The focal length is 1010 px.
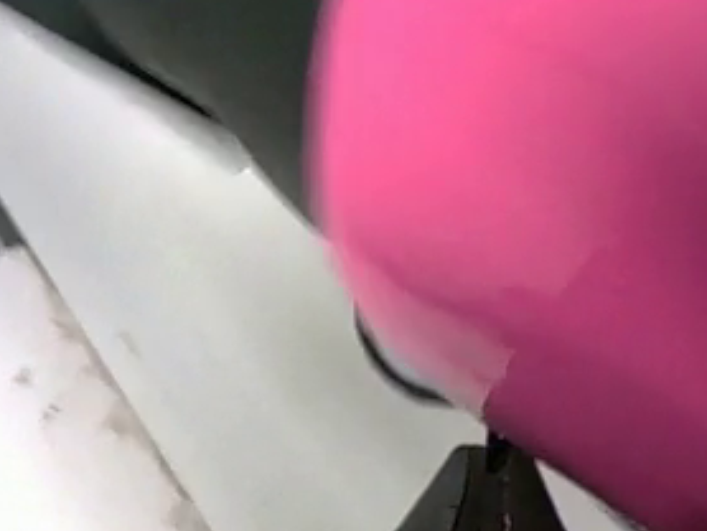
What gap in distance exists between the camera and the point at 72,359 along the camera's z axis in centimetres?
36.3

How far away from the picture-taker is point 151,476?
33.3 cm

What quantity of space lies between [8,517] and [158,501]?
0.064 metres

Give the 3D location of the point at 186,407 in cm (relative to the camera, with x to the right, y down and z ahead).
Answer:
(-5.2, 4.6, 33.3)

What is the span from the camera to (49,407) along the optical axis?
0.362m

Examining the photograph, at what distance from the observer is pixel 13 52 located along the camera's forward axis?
418mm

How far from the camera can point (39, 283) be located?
1.245 feet

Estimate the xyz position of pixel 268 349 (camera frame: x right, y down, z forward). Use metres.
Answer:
(-0.026, 0.026, 0.322)

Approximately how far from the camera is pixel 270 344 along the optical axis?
32.2 cm

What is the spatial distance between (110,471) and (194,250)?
0.077m

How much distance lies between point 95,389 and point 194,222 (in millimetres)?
66

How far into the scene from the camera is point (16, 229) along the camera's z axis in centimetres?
39.3

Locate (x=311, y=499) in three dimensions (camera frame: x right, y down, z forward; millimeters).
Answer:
(-12, 69, 300)

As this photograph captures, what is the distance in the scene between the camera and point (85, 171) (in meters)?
0.382

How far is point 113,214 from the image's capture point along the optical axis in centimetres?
37.0
